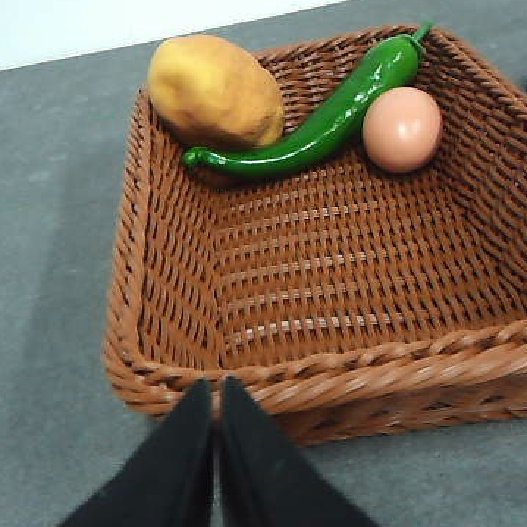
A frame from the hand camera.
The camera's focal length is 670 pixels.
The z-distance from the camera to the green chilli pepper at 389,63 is 39.3 cm.
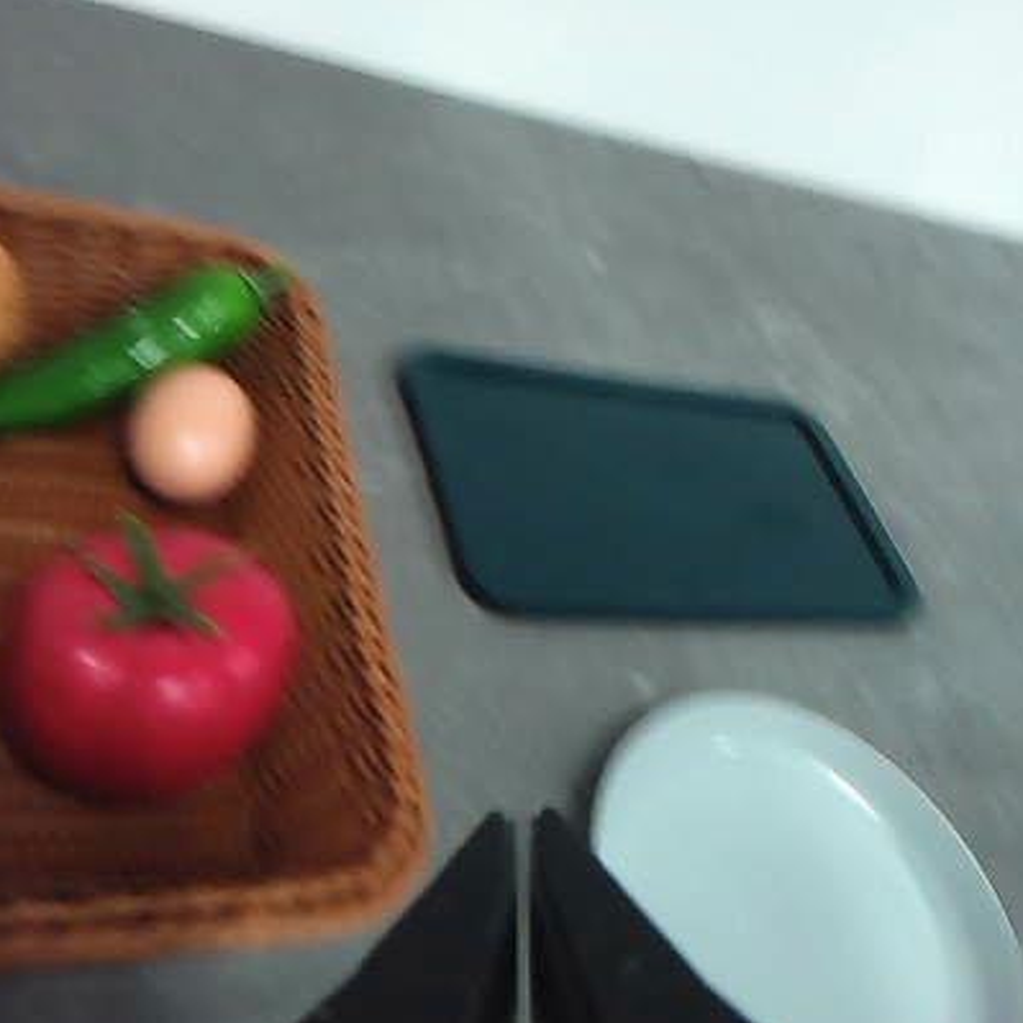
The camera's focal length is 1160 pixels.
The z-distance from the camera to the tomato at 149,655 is 31.6 cm.
